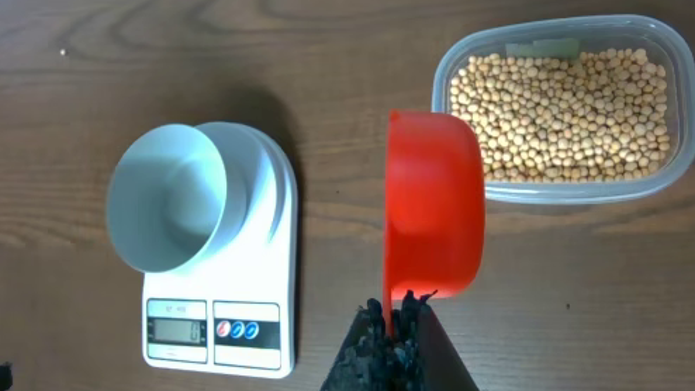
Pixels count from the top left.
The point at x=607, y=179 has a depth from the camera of 10.9 inches.
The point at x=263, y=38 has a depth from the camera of 18.4 inches.
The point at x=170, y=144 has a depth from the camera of 15.6 inches.
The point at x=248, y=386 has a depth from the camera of 16.2 inches.
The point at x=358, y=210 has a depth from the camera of 15.7 inches.
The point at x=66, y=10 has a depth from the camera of 23.2 inches.
